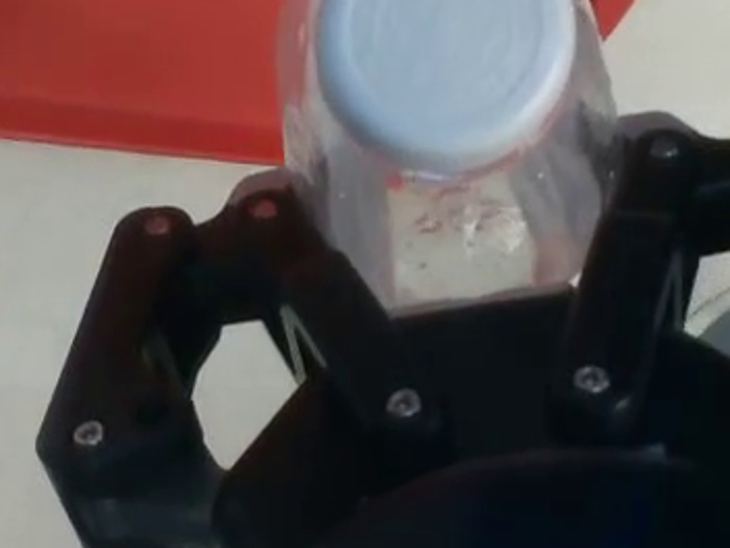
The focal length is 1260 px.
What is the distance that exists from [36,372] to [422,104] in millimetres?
344

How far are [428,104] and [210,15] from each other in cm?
27.5

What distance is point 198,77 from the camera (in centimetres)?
44.2

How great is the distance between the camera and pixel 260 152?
470 mm

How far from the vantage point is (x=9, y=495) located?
1.669ft

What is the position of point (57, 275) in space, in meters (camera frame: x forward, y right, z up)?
(0.458, -0.113, 0.000)

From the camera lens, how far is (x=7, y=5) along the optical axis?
387 mm

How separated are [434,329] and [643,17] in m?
0.421

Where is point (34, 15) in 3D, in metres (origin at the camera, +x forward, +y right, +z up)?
(0.394, -0.104, 0.081)

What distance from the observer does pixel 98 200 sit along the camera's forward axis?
449 millimetres

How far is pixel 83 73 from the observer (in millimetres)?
416

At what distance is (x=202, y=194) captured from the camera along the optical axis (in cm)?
47.3

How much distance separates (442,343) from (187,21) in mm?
296

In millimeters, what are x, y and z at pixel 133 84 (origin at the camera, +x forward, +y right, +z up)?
(429, -79, 65)

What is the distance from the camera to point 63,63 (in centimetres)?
41.0

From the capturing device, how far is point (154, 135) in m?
0.439
